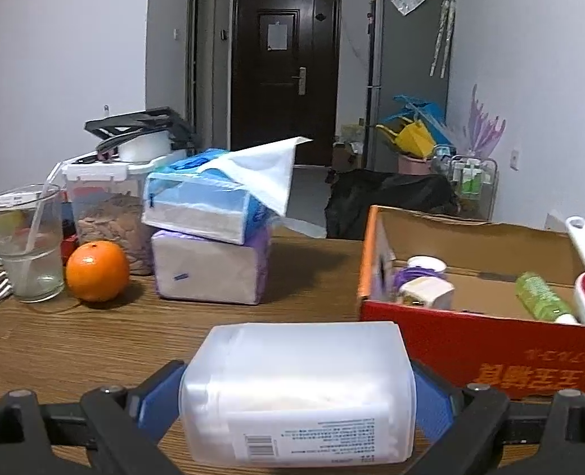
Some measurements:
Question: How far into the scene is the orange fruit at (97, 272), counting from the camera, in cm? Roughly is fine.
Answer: 36 centimeters

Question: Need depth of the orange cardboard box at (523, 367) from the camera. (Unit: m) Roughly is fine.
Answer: 0.25 meters

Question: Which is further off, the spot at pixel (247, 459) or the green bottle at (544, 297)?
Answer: the green bottle at (544, 297)

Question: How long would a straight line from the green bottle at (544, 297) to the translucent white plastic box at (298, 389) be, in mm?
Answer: 337 millimeters

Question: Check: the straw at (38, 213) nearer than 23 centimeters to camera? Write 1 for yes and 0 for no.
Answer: 0

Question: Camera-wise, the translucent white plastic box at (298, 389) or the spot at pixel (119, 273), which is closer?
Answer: the translucent white plastic box at (298, 389)

